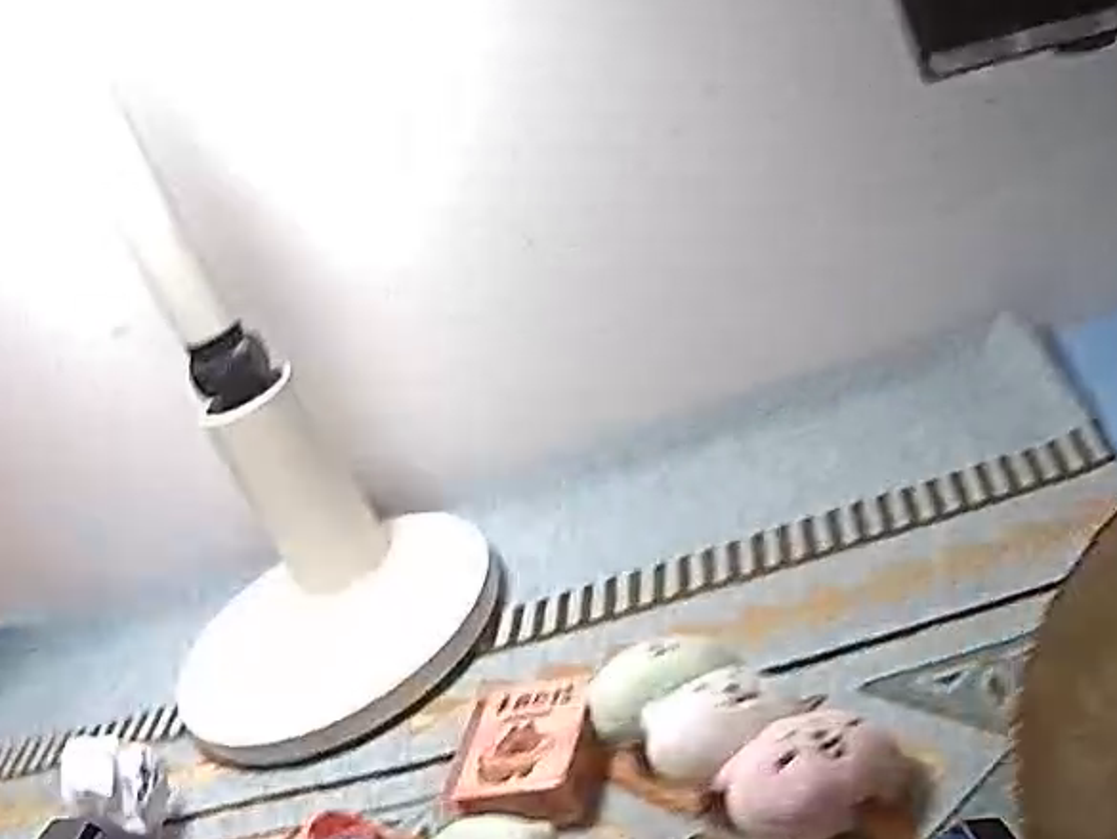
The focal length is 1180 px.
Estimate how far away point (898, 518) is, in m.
0.431
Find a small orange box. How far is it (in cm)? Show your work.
Pixel: (529, 755)
Edges: (463, 737), (602, 752)
Size in pixels = √((602 − 463)² + (752 − 737)²) = 140 px
Actual size ≈ 4.7 cm
Distance from the camera = focal length × actual size / size in pixels = 1180 × 4.7 / 140 = 39.6 cm
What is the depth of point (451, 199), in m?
0.506
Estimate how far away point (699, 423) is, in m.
0.544
